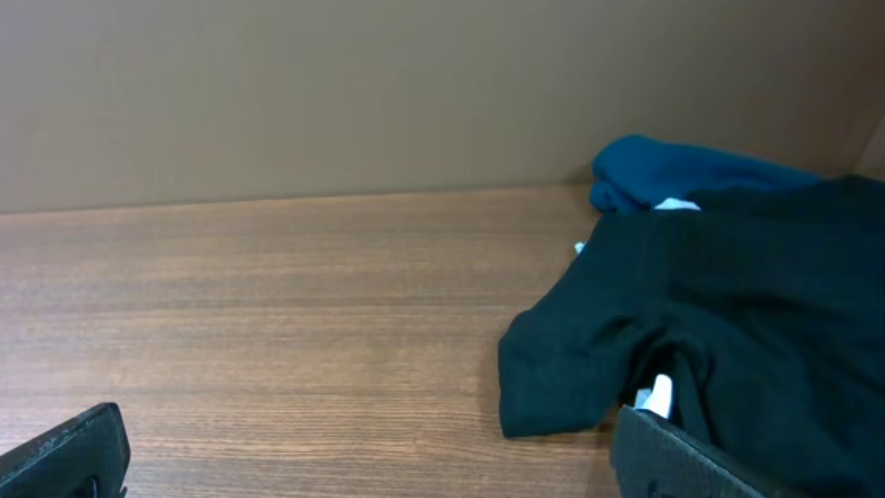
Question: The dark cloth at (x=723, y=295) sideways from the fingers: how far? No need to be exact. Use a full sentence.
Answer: The left/right gap between the gripper fingers and the dark cloth at (x=723, y=295) measures 9 in right.

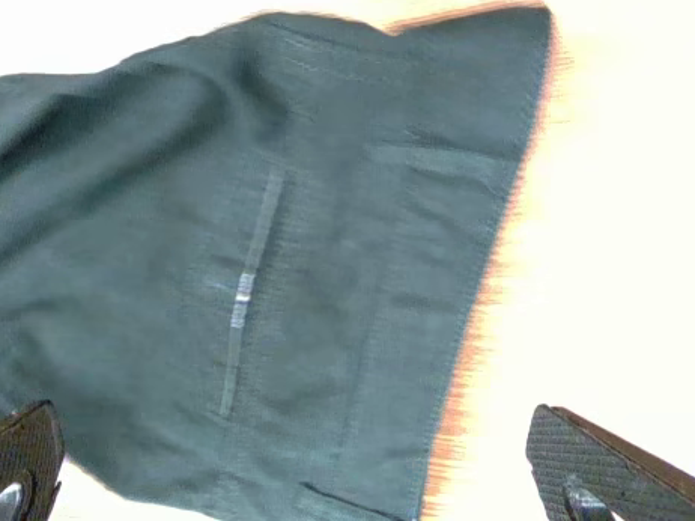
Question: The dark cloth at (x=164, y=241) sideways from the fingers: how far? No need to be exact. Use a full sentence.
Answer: The left/right gap between the gripper fingers and the dark cloth at (x=164, y=241) measures 3 in left.

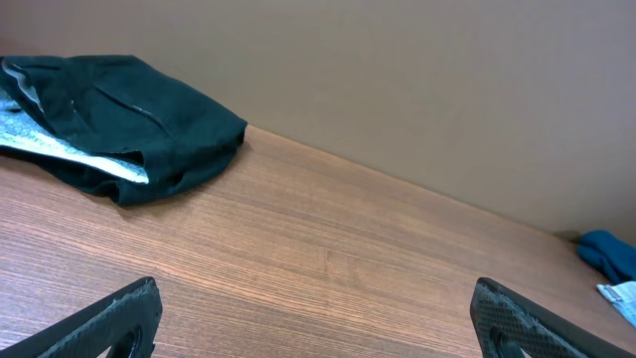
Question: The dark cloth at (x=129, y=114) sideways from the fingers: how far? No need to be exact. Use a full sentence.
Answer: The left/right gap between the gripper fingers and the dark cloth at (x=129, y=114) measures 9 in left.

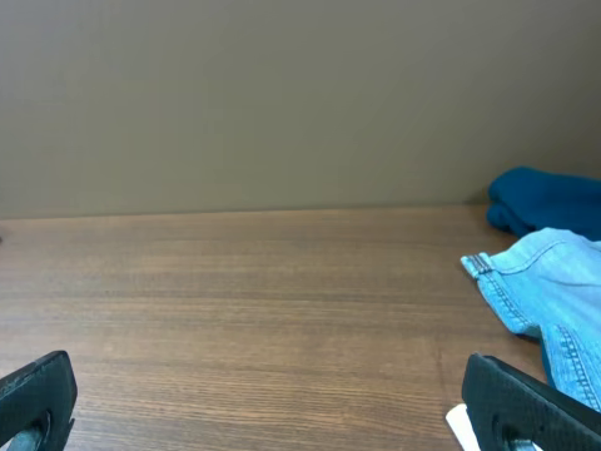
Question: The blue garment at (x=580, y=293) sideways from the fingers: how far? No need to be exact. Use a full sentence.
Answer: The left/right gap between the gripper fingers and the blue garment at (x=580, y=293) measures 11 in right.

